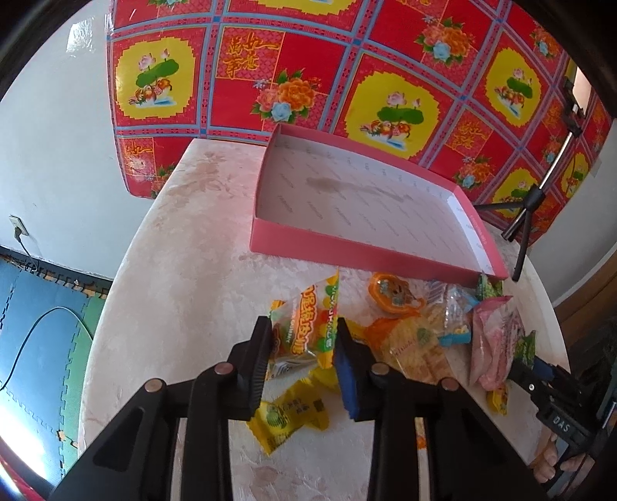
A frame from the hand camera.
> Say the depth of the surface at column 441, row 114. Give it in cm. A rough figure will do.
That's 21 cm.
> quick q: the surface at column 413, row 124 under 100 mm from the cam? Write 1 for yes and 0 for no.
0
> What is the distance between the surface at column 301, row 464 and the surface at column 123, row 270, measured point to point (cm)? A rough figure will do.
About 16 cm.
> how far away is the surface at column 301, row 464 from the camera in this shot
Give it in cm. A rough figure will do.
It's roughly 9 cm from the lens.
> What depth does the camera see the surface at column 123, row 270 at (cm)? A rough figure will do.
Somewhere near 13 cm.
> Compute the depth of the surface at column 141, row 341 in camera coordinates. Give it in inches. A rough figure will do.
4 in from the camera.
